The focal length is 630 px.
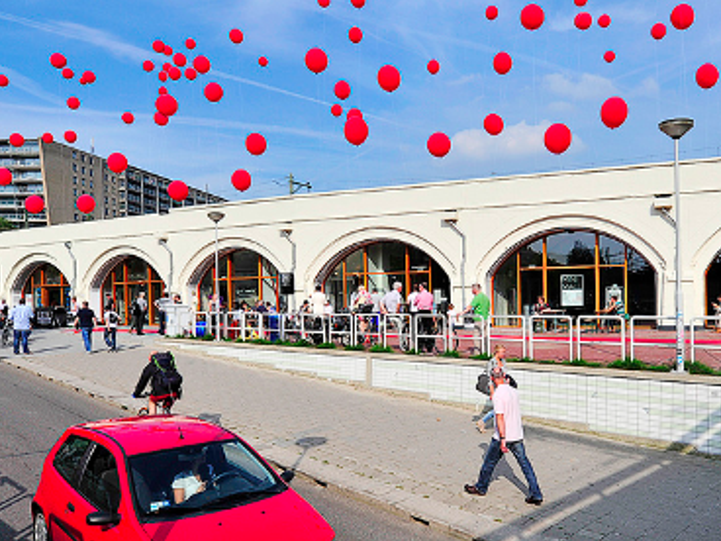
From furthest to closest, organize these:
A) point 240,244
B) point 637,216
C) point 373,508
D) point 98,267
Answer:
point 98,267 > point 240,244 > point 637,216 > point 373,508

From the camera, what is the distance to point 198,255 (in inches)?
1194

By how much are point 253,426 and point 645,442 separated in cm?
644

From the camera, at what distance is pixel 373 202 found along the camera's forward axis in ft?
81.1

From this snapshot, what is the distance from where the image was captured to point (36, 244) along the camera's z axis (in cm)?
3905

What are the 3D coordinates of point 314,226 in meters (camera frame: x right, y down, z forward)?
(-1.75, -1.77, 26.40)

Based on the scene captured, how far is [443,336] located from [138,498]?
914 centimetres

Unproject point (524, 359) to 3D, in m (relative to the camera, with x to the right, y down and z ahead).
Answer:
(3.14, 1.71, 11.65)

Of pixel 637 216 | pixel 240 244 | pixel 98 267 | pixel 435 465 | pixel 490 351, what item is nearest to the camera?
pixel 435 465

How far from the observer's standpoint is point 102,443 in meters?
5.42

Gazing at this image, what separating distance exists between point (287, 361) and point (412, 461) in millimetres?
8431

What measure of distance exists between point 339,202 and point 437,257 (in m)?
4.97

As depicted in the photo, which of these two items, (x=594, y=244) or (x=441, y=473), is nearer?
(x=441, y=473)

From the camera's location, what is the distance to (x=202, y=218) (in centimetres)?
3005

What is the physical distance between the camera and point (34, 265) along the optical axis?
132ft

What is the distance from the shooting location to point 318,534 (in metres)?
4.65

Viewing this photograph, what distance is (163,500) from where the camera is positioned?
4824 millimetres

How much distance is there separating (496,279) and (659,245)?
5.83 m

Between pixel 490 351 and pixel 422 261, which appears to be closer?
pixel 490 351

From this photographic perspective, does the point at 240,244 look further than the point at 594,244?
Yes

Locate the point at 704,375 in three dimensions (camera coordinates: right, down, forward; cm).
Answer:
(511, 156, 870)

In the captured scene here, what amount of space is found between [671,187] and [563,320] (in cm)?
872

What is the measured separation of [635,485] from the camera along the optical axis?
725 cm
